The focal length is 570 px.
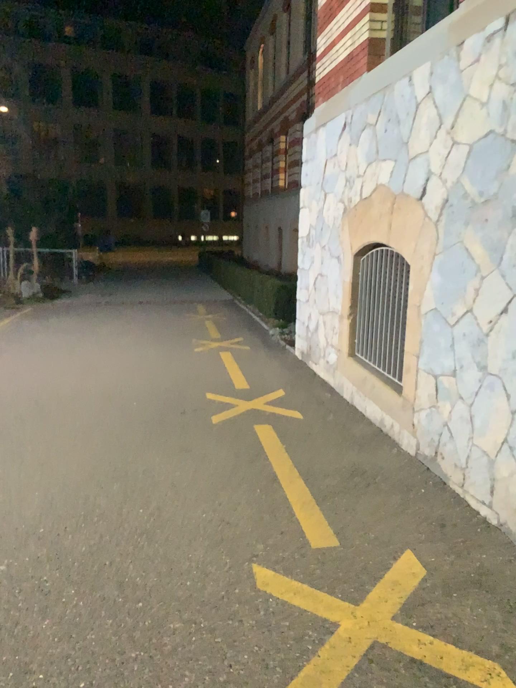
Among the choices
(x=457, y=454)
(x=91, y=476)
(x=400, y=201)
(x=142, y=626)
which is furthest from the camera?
(x=400, y=201)

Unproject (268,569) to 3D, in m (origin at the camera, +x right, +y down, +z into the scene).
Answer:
(0.06, 1.10, 2.71)

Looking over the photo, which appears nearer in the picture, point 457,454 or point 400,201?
point 457,454

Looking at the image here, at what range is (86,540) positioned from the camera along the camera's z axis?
9.84 feet

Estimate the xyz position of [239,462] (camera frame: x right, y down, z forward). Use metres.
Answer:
(-0.13, 0.89, 4.07)

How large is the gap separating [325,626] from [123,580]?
96 centimetres

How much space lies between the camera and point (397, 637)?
194 cm

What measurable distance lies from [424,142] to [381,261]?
4.01ft

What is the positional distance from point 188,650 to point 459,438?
1.99 m

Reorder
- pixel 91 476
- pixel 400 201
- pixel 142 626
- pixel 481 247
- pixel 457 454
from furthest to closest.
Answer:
pixel 400 201 > pixel 91 476 > pixel 457 454 > pixel 481 247 > pixel 142 626

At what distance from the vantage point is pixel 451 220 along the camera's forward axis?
344cm

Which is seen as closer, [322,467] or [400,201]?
[322,467]

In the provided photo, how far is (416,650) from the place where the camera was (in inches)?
75.5

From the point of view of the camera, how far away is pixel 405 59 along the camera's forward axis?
3961 millimetres

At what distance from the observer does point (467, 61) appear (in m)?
3.09

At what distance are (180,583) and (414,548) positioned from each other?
3.86 feet

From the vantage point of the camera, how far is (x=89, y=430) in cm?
468

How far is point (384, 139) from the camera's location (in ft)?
14.4

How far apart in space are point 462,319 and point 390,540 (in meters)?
1.31

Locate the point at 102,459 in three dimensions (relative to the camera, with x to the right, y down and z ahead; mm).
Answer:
(-1107, 880, 4102)

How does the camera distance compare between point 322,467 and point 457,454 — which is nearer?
point 457,454

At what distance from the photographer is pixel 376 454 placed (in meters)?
4.18

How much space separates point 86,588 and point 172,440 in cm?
196
